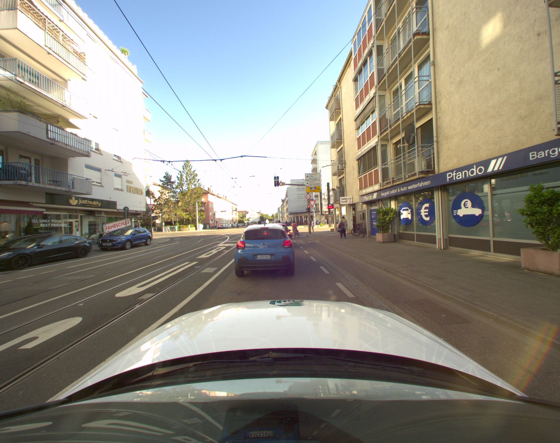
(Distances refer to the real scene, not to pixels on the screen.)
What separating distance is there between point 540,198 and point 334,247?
298 inches

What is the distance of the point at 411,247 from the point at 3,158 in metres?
23.5

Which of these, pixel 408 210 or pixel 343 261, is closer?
pixel 343 261

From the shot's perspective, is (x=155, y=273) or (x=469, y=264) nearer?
(x=469, y=264)

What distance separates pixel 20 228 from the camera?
42.2ft

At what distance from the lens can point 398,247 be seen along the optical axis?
9220mm

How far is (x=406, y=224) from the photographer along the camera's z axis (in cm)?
1064

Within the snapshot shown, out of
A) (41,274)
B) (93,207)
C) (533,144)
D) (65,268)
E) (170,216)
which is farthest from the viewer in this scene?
(170,216)

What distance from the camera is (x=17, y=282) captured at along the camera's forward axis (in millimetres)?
6308

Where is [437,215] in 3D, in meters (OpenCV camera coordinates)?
(6.08, -0.18, 8.31)

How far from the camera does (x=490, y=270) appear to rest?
5.03 metres

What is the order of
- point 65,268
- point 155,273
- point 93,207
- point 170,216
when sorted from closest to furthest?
point 155,273 < point 65,268 < point 93,207 < point 170,216

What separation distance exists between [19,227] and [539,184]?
2342 cm

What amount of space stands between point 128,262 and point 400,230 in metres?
13.1

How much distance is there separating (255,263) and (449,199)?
7.84 m

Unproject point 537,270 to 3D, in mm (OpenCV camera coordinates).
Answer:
(5560, 1092, 4593)

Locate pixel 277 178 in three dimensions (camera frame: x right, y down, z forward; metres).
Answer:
(-0.76, -4.53, 23.14)

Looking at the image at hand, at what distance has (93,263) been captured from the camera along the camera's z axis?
9445 millimetres

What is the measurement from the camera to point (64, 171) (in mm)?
15224

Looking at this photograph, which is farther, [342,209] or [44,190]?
[342,209]

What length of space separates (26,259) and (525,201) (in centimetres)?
1766

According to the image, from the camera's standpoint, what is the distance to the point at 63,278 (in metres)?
6.52

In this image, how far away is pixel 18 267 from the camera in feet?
29.8
